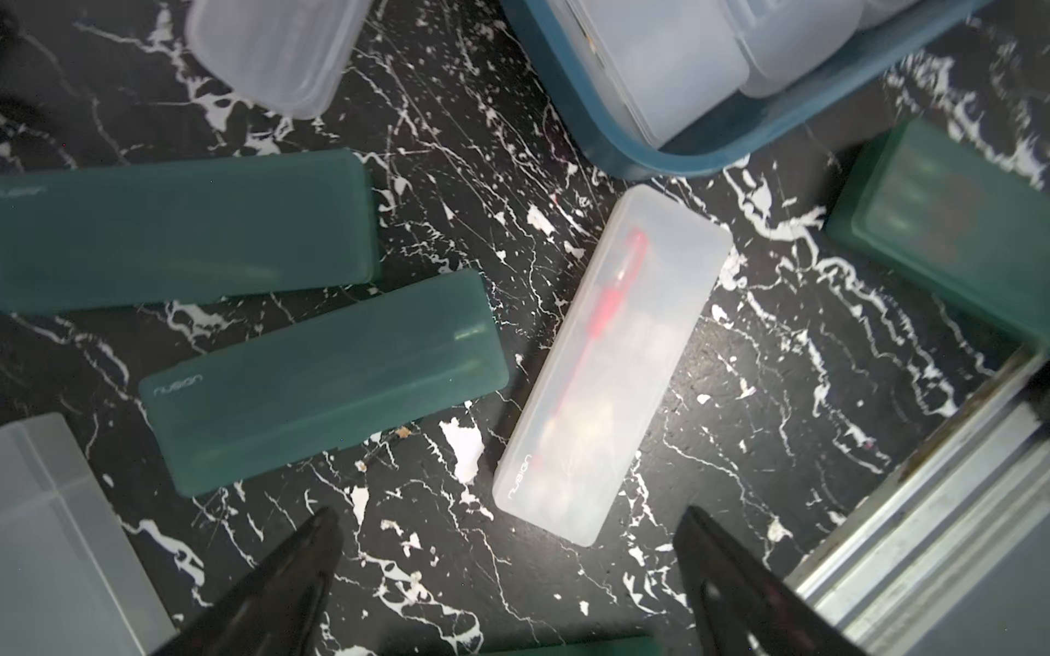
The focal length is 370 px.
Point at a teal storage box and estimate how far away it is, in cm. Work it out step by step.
Location: (293, 394)
Edge pixels: (158, 441), (495, 327)
Size in the image = √((495 − 158)² + (441 − 327)²) = 356 px
Real size ≈ 19.3 cm
Depth = focal length × real size ÷ size in the image = 370 × 19.3 ÷ 356 = 20.1 cm
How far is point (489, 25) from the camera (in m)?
0.221
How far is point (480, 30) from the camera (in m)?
0.221
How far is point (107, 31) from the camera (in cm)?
21.0
